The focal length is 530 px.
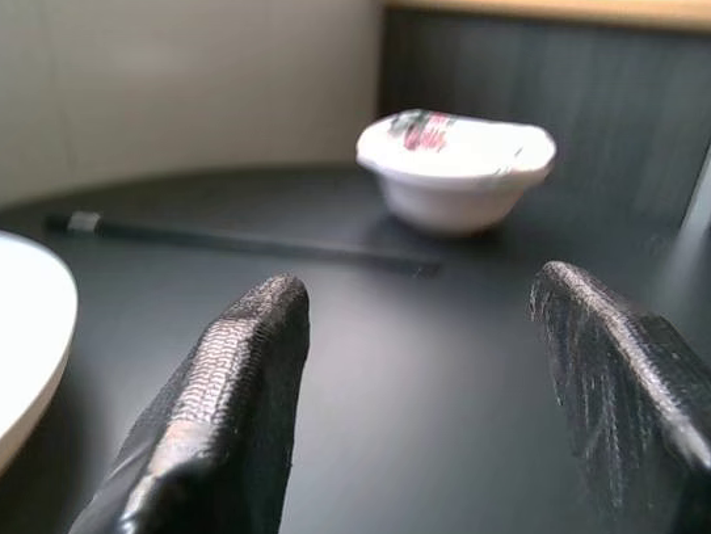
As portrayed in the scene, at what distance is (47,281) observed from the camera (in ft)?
0.746

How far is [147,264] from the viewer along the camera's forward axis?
328 mm

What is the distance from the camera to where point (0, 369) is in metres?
0.211

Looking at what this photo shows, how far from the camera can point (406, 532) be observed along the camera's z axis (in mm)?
176

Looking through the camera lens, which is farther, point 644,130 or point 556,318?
point 644,130

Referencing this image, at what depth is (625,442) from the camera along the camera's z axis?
0.222ft

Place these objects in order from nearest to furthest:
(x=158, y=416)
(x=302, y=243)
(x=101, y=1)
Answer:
1. (x=158, y=416)
2. (x=302, y=243)
3. (x=101, y=1)

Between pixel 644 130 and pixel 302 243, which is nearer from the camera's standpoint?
pixel 302 243

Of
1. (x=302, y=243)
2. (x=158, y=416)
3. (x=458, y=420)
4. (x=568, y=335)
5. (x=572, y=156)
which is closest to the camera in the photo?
(x=158, y=416)

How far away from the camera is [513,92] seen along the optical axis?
53.0 centimetres

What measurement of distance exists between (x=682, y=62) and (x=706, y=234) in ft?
0.462

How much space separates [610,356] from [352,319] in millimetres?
218

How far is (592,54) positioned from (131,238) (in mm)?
414

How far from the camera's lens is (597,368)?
0.246ft

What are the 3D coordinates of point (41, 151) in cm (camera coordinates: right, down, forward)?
(-24.3, -8.9, 41.6)

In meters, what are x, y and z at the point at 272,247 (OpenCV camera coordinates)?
(-0.054, -0.013, 0.351)

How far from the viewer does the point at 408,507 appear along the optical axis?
18.5cm

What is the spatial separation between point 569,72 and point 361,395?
15.63 inches

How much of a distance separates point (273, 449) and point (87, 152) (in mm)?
439

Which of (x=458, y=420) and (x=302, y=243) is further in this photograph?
(x=302, y=243)

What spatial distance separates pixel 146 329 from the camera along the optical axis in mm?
267

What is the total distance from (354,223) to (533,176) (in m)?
0.132

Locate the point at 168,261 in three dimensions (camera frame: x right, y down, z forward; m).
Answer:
(-0.115, -0.003, 0.331)
